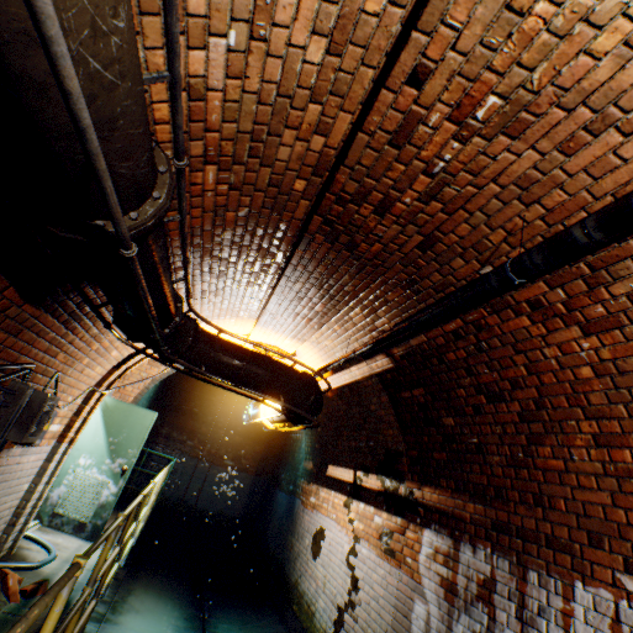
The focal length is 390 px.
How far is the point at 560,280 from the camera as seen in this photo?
8.43ft

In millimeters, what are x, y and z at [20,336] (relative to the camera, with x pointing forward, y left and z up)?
(3148, 2346, -145)

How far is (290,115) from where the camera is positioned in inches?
88.4

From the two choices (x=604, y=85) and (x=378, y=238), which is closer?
(x=604, y=85)

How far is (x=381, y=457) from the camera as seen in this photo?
19.8ft

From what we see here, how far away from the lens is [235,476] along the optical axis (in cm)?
1375

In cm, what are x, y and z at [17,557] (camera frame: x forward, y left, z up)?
(510, 370, -296)

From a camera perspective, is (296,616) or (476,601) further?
(296,616)

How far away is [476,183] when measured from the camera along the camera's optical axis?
7.48 feet

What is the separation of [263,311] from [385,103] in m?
3.86

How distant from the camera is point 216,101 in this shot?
208cm

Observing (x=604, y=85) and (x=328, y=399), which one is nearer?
(x=604, y=85)

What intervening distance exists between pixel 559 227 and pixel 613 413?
1.31 metres

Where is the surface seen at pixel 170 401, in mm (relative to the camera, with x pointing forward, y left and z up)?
(13765, 4995, -2868)

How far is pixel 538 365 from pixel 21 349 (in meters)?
4.16

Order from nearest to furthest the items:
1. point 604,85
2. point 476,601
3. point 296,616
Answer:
point 604,85 < point 476,601 < point 296,616

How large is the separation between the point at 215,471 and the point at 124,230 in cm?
1361

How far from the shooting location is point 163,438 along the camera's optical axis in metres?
13.4

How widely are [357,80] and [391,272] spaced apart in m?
1.93

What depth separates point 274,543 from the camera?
34.5 ft

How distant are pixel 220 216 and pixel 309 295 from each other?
1577mm

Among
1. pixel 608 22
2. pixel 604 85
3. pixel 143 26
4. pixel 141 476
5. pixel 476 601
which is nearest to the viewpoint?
pixel 608 22

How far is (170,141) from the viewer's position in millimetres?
2268
